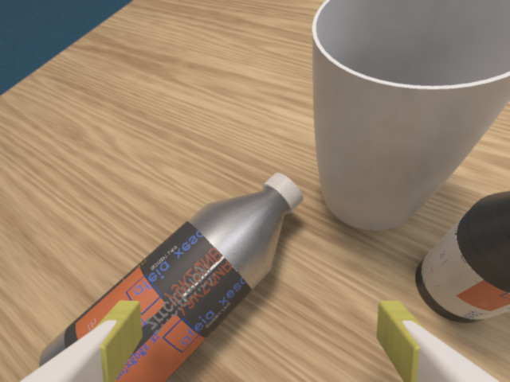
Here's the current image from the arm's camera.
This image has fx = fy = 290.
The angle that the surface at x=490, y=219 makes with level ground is 65 degrees.
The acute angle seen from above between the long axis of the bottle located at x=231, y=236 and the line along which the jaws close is 45 degrees.
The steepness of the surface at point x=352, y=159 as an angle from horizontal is 88 degrees.
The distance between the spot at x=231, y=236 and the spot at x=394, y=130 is 0.105 metres.
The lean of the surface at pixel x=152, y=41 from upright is 90 degrees.
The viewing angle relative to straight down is 34 degrees.
